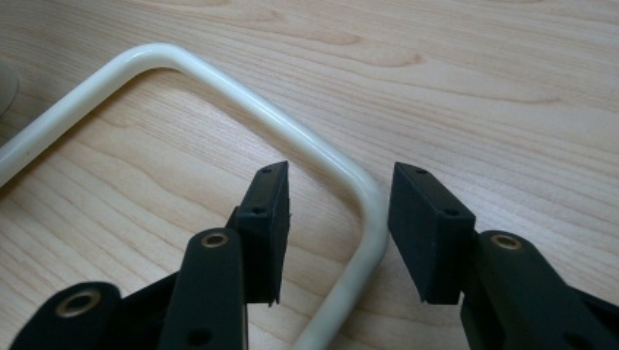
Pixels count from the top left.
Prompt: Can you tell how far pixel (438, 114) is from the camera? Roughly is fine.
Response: around 15cm

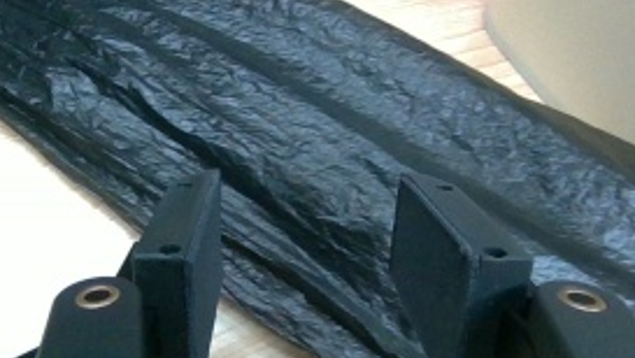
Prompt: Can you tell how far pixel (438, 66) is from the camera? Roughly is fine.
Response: around 19cm

